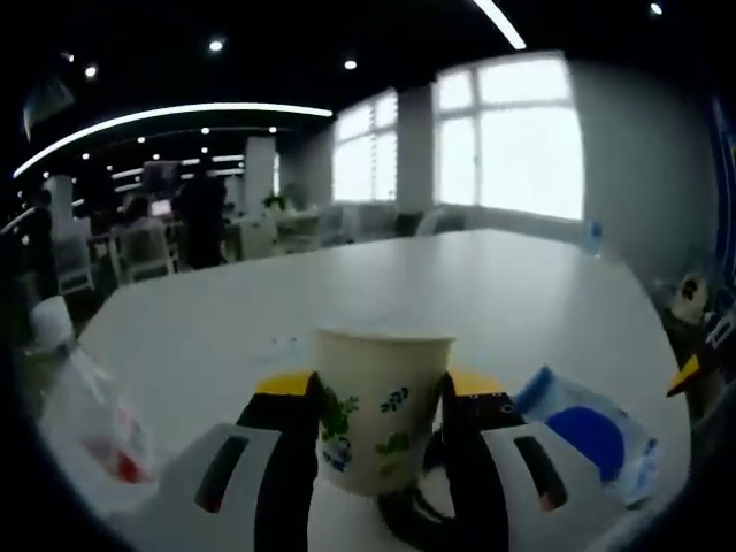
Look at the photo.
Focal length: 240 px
Quick one: depth of the cup at (380, 406)?
Answer:
84 millimetres.
Farther one, the point at (297, 365) or the point at (238, 276)?
Answer:
The point at (238, 276).
Work out how far the point at (288, 177) is from the camera's viewpoint.
Answer:
5137 millimetres.
